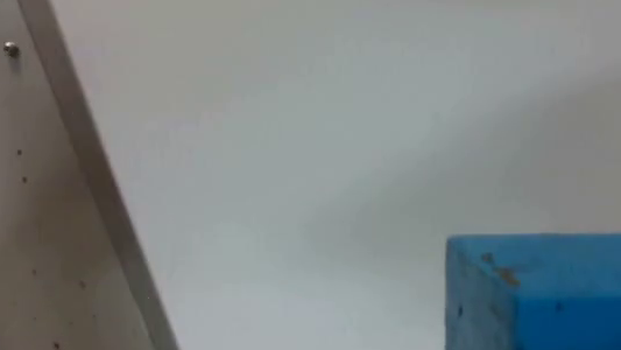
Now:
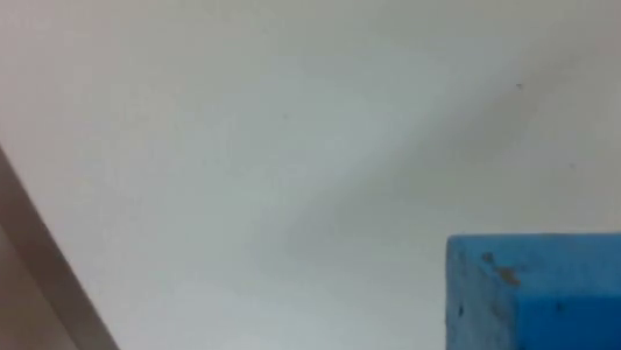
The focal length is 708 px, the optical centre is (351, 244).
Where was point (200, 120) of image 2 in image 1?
[330, 93]
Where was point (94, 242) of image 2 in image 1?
[173, 217]
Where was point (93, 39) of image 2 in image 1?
out of view
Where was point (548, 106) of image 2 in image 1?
out of view
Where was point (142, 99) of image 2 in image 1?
[264, 53]
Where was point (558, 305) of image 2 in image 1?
on the gripper
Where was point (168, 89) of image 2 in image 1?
[298, 45]
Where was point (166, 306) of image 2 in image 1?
[242, 311]
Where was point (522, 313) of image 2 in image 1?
on the gripper
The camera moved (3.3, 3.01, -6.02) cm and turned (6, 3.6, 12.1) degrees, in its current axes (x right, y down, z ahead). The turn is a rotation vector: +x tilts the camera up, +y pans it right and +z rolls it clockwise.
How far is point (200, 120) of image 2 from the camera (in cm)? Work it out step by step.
In image 1: (330, 93)
Lens distortion: small
With the camera's turn undone = (330, 93) rotated by (-6, -3.6, -12.1) degrees = (263, 180)
Shift in x = 263 - 200 = 63 px
Pixels from centre = 263 - 351 = -88 px
Depth = (focal length * move right - pixels from centre * move ahead) / shift = (708 * 3.3 - (-88) * (-6.02)) / 63 = (2336.4 - 529.76) / 63 = 1806.64 / 63 = 28.7 cm
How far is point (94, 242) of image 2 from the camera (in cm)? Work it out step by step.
In image 1: (173, 217)
Lens distortion: small
With the camera's turn undone = (173, 217) rotated by (-6, -3.6, -12.1) degrees = (130, 334)
Shift in y = 334 - 242 = 92 px
Pixels from centre = 334 - 244 = 90 px
Depth = (focal length * move down - pixels from centre * move ahead) / shift = (708 * 3.01 - 90 * (-6.02)) / 92 = (2131.08 - (-541.8)) / 92 = 2672.88 / 92 = 29.1 cm
